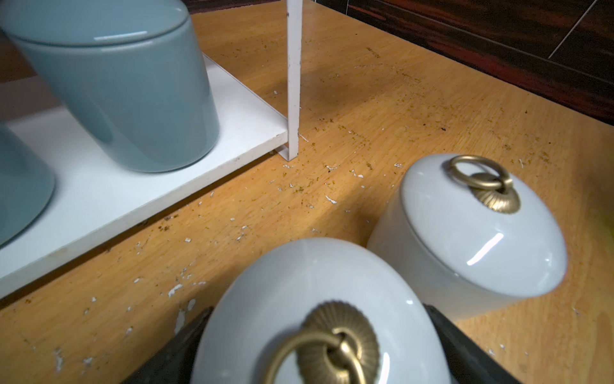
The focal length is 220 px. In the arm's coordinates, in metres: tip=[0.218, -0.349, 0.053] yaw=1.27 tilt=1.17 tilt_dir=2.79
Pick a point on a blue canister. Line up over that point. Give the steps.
Blue canister: at (116, 56)
Going straight down, the gripper lands at: (305, 336)
Offset right in the image: about -0.091 m
Offset up in the image: about 0.078 m
Image right, in the arm's axes = (cos(yaw), sin(yaw)) = (cos(1.27), sin(1.27)) = (0.296, 0.955)
Image up, in the arm's axes = (-sin(yaw), cos(yaw)) = (-0.955, 0.296)
Move = offset right * image right + offset up * image up = -0.091 * (0.296, 0.955) + 0.078 * (-0.955, 0.296) = (-0.101, -0.064) m
New position = tip + move = (0.218, -0.349) + (-0.101, -0.064) = (0.117, -0.413) m
Distance to move = sqrt((-0.101)^2 + (-0.064)^2) = 0.120 m
Lined up before moving (within 0.02 m)? 0.120 >= 0.02, so no
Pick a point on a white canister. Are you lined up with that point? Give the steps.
White canister: at (472, 243)
Going straight down, the gripper lands at: (305, 336)
Offset right in the image: about 0.059 m
Offset up in the image: about 0.018 m
Image right, in the arm's axes = (cos(yaw), sin(yaw)) = (cos(1.27), sin(1.27)) = (0.296, 0.955)
Image up, in the arm's axes = (-sin(yaw), cos(yaw)) = (-0.955, 0.296)
Move = offset right * image right + offset up * image up = 0.059 * (0.296, 0.955) + 0.018 * (-0.955, 0.296) = (0.000, 0.062) m
New position = tip + move = (0.218, -0.349) + (0.000, 0.062) = (0.218, -0.287) m
Distance to move = sqrt(0.000^2 + 0.062^2) = 0.062 m
Lined up (within 0.02 m)? 0.062 >= 0.02, so no
